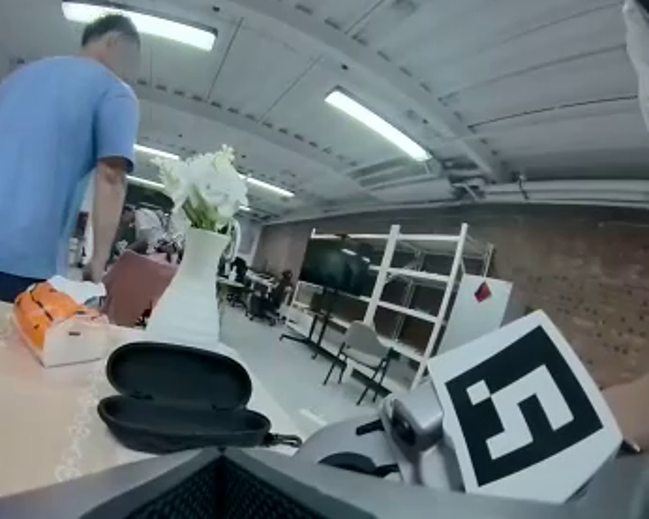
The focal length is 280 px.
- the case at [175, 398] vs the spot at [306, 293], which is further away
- The spot at [306, 293] is further away.
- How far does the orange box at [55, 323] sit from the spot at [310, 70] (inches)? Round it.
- 126 inches or so.
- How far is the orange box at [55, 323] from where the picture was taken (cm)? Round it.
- The depth is 22 centimeters.
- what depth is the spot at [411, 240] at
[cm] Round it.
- I'd estimate 385 centimeters.
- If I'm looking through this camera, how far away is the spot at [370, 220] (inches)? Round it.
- The spot at [370, 220] sits about 213 inches away.
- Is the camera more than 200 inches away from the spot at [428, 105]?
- no
